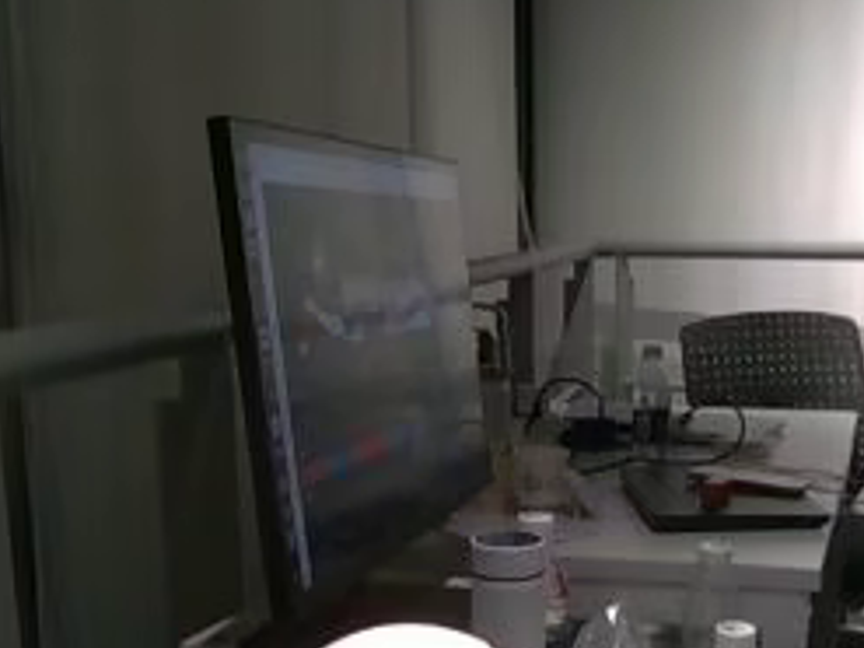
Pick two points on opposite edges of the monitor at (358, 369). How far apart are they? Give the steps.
Real span ≈ 37.1 cm
Opposite edges: (331, 139), (382, 560)
Apparent span = √((382 - 331)² + (560 - 139)²) = 424 px
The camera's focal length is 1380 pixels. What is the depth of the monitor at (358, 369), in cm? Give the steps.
Depth = focal length · real span / apparent span = 1380 · 37.1 / 424 = 120.8 cm
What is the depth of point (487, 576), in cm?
112.8
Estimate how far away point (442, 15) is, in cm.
258.0
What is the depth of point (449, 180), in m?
1.665
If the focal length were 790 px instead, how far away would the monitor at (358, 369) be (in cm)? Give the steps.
Depth = focal length · real span / apparent span = 790 · 37.1 / 424 = 69.1 cm
